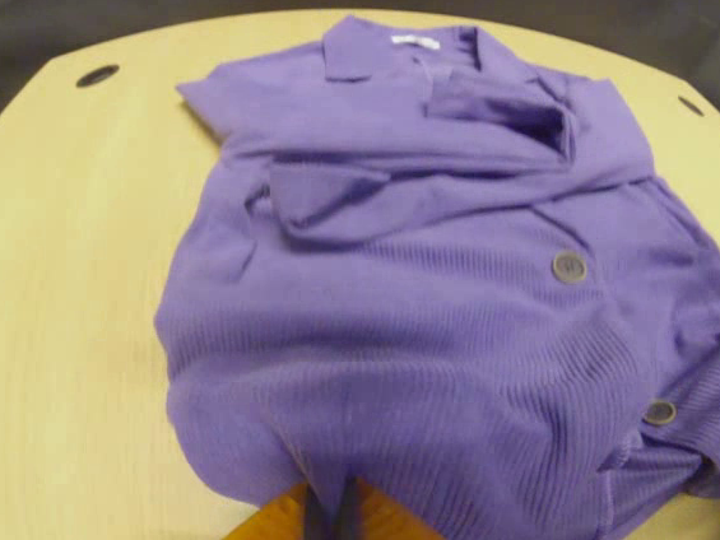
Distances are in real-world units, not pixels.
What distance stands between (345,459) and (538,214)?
0.642 ft

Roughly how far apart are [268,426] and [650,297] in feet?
0.80

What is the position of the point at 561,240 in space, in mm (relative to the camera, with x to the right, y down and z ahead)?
(123, -24, 228)

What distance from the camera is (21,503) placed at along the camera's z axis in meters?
0.12

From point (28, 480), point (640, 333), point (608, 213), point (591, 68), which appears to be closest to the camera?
point (28, 480)

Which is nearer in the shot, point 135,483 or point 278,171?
point 135,483

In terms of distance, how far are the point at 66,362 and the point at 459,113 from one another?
0.30 meters

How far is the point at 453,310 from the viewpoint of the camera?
0.19m

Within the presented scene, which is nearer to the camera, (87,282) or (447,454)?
(447,454)

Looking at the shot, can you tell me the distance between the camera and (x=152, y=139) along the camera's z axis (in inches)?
11.27

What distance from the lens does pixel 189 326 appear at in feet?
0.58

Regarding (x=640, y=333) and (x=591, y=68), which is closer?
(x=640, y=333)

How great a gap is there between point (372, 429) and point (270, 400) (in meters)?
0.04

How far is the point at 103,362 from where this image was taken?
0.18m

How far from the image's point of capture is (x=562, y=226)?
0.761ft

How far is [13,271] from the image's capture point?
20.7cm

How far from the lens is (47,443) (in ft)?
0.48

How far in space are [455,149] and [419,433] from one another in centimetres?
18.0

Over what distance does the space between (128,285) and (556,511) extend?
0.26 m

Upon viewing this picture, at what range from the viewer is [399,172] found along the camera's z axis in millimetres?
229

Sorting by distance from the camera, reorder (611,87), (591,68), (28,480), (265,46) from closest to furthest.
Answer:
(28,480), (611,87), (265,46), (591,68)

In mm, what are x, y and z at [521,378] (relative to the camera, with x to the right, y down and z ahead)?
(76, 55, 173)

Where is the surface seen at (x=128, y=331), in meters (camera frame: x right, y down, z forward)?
(-0.123, 0.035, 0.190)
